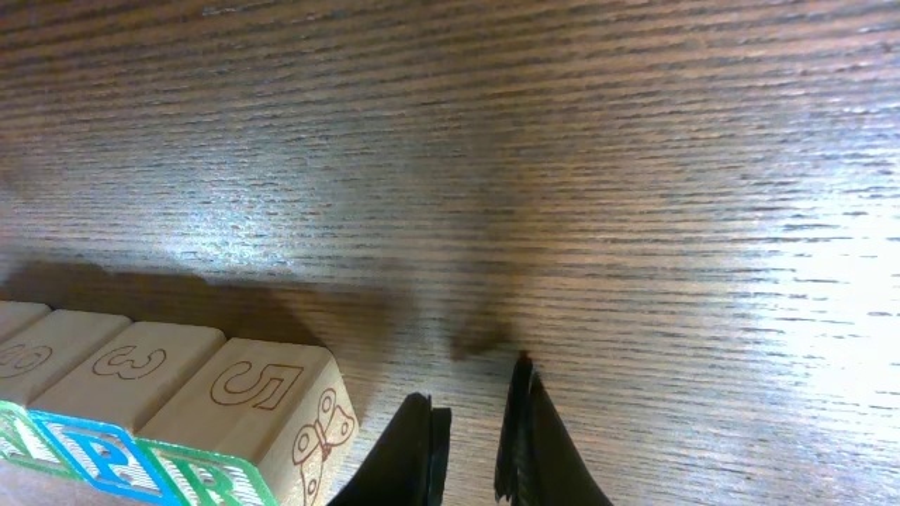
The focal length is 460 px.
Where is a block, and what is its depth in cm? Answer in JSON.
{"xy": [248, 437], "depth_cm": 8.9}
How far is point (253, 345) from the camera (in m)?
0.111
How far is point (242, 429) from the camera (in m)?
0.090
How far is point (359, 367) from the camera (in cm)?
10.8
